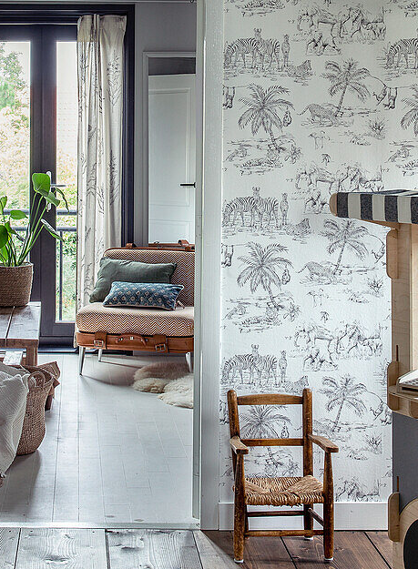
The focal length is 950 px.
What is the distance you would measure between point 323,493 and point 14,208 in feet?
15.8

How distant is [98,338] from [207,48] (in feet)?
10.6

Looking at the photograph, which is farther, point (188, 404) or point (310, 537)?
point (188, 404)

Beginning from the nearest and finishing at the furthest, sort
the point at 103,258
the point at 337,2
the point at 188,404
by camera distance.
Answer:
the point at 337,2 → the point at 188,404 → the point at 103,258

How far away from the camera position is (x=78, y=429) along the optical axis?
5152 mm

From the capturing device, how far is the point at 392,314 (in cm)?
304

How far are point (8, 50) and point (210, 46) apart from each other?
4.32m

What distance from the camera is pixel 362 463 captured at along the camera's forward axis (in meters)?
3.68

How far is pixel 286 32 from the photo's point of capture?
3.55m

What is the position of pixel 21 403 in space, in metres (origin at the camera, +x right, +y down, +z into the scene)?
(-0.85, 0.54, 4.34)

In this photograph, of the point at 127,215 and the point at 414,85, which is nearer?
the point at 414,85

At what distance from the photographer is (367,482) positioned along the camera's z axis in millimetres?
3689

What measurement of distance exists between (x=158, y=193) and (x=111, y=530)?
4048 mm

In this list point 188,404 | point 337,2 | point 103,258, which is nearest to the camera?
point 337,2

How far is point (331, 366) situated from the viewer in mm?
3659

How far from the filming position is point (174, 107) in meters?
7.19

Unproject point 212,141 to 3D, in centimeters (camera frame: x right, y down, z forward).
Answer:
(1, -54, 357)

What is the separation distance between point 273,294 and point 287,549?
3.11ft

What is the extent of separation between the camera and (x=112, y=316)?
640cm

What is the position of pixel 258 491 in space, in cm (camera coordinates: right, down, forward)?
(18, 74, 337)

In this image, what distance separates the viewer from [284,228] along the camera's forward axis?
3.62 m

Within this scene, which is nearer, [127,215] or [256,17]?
[256,17]

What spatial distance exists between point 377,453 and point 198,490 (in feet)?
2.35
